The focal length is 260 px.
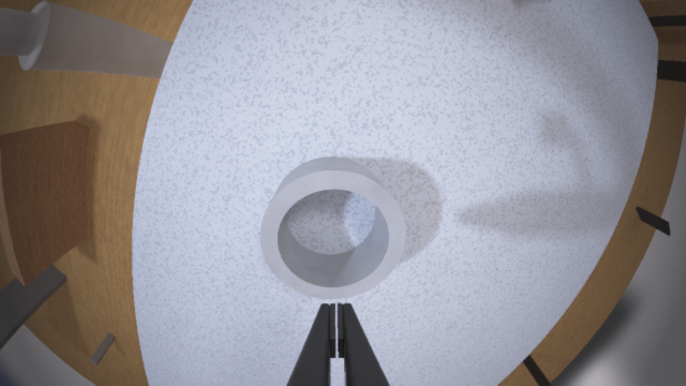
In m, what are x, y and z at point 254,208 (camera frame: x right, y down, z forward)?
(-0.074, 0.013, 0.210)

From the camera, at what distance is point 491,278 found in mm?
259

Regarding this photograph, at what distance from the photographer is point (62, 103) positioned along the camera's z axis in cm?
80.5

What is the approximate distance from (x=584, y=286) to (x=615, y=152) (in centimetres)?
257.3

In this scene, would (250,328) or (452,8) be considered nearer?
(452,8)

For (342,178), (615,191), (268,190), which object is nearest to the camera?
(342,178)

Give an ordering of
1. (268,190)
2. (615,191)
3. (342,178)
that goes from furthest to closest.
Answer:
(615,191) → (268,190) → (342,178)

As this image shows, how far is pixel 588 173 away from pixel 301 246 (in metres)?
0.367

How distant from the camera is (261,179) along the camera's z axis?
20.3cm

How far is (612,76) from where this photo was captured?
192 millimetres

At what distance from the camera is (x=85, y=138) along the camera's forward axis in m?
0.874

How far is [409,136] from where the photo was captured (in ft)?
0.662

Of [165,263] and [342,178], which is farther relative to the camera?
[165,263]

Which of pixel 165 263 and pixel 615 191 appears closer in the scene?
pixel 165 263

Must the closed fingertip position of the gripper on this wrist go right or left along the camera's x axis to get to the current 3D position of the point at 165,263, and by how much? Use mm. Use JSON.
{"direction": "left", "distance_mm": 182}

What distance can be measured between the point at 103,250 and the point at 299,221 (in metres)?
1.744

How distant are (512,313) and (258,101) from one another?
1.337 ft

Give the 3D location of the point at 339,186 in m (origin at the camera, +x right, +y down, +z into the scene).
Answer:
(-0.002, -0.004, 0.160)

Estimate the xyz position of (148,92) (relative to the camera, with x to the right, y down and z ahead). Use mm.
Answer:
(-892, -459, 892)

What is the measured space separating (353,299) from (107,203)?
5.022 ft

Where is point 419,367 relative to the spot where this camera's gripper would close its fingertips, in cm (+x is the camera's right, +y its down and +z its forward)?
(11.3, 19.6, 19.7)

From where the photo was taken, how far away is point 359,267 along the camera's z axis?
0.198 m

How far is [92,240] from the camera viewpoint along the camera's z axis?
1078 mm

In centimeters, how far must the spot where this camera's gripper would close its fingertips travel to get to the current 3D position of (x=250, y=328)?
20.5

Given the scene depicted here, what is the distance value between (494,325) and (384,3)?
40.4 cm

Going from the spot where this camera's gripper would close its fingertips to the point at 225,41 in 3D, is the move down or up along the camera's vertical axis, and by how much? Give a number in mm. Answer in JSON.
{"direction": "up", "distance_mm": 172}

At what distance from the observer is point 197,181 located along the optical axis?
0.198 m
